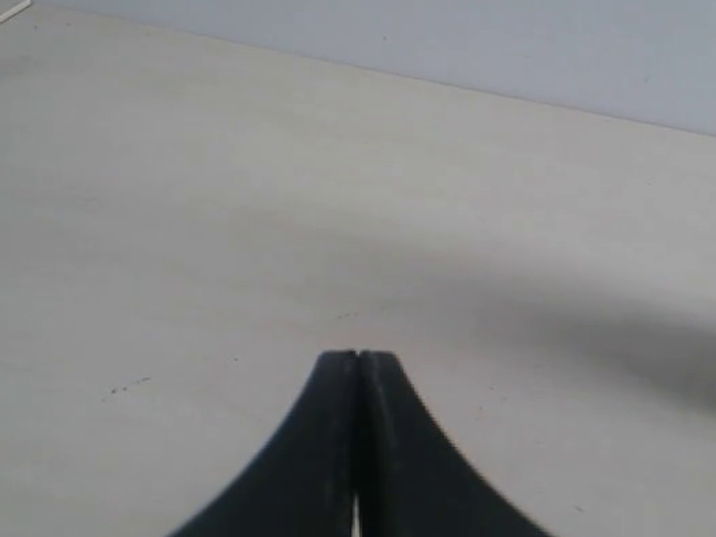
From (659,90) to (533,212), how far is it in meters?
0.247

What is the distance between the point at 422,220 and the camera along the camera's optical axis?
1.530ft

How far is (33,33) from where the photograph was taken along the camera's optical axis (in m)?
0.591

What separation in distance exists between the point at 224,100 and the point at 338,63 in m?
0.148

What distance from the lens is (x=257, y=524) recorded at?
6.9cm

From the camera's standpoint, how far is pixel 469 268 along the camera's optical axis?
435mm

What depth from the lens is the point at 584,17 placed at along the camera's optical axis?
0.601m

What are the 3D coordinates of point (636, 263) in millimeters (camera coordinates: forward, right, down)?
(470, 192, -4)

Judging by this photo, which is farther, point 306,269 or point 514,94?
point 514,94

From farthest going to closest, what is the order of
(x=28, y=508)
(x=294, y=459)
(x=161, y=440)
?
(x=161, y=440) → (x=28, y=508) → (x=294, y=459)

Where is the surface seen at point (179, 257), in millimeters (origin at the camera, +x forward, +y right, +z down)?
(397, -105, -7)

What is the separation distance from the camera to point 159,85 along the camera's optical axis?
555mm

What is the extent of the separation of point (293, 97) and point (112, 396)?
0.339 metres

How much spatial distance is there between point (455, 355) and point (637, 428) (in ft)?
0.321

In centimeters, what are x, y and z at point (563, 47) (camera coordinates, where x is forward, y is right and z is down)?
(62.1, 19.3, -20.7)

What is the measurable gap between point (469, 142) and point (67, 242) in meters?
0.331

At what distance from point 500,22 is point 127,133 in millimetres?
349

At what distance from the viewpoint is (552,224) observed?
49.0 cm

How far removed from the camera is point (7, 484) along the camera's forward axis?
0.278 metres

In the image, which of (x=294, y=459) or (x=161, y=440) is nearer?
(x=294, y=459)

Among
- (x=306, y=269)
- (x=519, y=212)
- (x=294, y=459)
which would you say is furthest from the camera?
(x=519, y=212)

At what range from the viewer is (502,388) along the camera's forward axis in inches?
14.16

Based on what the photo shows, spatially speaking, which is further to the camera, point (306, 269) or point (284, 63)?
point (284, 63)
